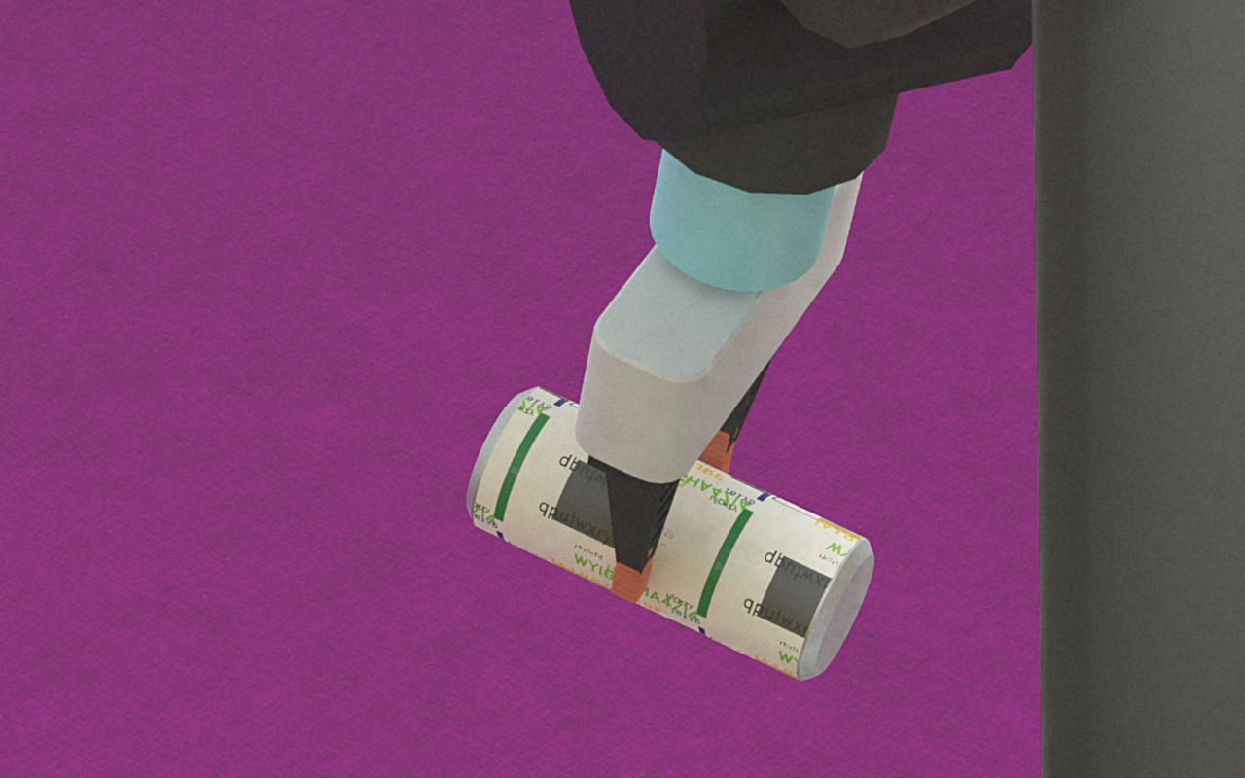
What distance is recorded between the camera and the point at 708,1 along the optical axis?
4.673 feet

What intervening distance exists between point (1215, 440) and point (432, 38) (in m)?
3.06

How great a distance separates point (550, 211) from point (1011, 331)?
411 mm

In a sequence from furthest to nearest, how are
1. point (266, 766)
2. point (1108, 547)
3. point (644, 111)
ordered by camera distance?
point (266, 766) > point (644, 111) > point (1108, 547)

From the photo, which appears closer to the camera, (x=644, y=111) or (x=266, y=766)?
(x=644, y=111)

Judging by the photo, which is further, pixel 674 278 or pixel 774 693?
pixel 774 693

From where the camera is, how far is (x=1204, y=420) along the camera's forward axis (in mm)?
1279

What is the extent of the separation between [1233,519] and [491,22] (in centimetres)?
307.6

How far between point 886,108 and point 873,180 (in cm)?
259.2

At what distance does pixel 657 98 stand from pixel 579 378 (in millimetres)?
2356

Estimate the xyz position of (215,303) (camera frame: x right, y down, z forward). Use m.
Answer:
(-0.324, -0.068, 3.915)

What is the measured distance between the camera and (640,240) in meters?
4.01

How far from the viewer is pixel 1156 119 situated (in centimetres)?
124.6

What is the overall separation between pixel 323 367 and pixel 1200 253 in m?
2.60

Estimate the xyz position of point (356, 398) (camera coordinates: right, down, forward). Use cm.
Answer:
(-20.5, 0.7, 379.6)

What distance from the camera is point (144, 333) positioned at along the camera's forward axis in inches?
152.56

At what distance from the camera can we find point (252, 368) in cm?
383.2

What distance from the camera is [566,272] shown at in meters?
3.96

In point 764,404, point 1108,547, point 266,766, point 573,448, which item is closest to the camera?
point 1108,547

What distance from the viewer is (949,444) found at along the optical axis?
3.75 meters

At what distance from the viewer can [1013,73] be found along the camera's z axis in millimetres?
4267

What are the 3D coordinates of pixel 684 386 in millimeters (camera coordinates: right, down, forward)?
(19, -1, 1534)
